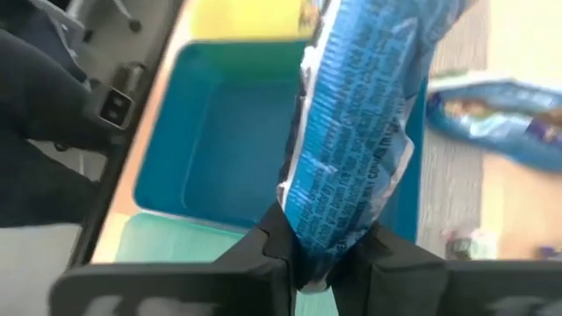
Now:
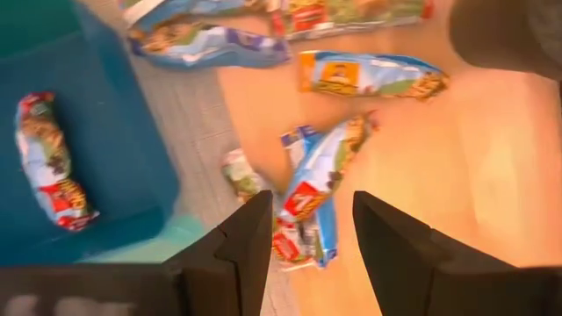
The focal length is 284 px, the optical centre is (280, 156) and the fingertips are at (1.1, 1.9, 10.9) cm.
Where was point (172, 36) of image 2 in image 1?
[466, 109]
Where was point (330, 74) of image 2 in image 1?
out of view
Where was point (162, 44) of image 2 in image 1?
[456, 110]
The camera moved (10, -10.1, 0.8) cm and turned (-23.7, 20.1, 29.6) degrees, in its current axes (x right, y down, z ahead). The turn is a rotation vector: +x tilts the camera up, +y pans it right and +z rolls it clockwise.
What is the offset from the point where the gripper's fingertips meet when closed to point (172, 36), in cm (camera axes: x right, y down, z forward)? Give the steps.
Match in image 1: (466, 109)
Lens distortion: small
Corrected for the turn = (466, 109) rotated by (23.7, -20.1, -29.6) degrees = (294, -81)
Shift in x = 294 - 172 = 122 px
Pixels from centre = 294 - 280 = 14 px
Depth = (focal length * move right - pixels from centre * move ahead) / shift = (284 * 10 - 14 * 0.8) / 122 = (2840 - 11.2) / 122 = 2828.8 / 122 = 23.2 cm
Right of the camera = (x - centre x) * depth / focal length = (172 - 280) * 23.2 / 284 = -8.8 cm
Down from the camera = (y - centre y) * depth / focal length = (36 - 156) * 23.2 / 284 = -9.8 cm
Offset = (right, down, depth) - fingertips = (-8.8, -9.8, 23.2) - (1.1, 1.9, 10.9) = (-9.9, -11.7, 12.3) cm
Is that point where the fingertips would close? no
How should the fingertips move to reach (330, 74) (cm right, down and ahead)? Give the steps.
Match in image 1: out of view, so can't triangulate
Depth ~ 23.2 cm
Right of the camera = (x - centre x) * depth / focal length = (330 - 280) * 23.2 / 284 = 4.1 cm
Down from the camera = (y - centre y) * depth / focal length = (74 - 156) * 23.2 / 284 = -6.7 cm
Offset = (right, down, depth) - fingertips = (4.1, -6.7, 23.2) - (1.1, 1.9, 10.9) = (3.0, -8.6, 12.3) cm
Is that point where the fingertips would close? no
